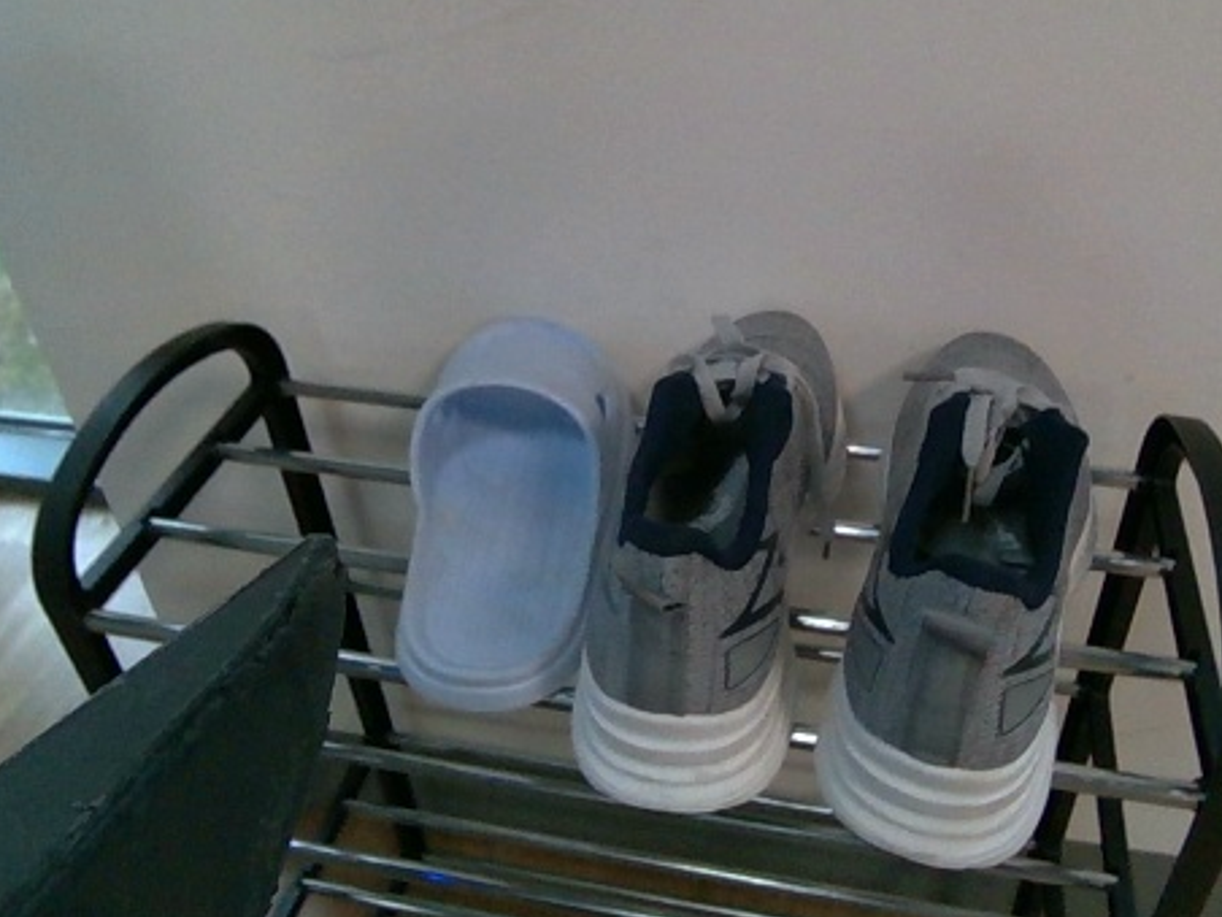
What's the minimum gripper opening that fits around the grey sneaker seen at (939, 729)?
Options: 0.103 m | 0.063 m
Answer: 0.063 m
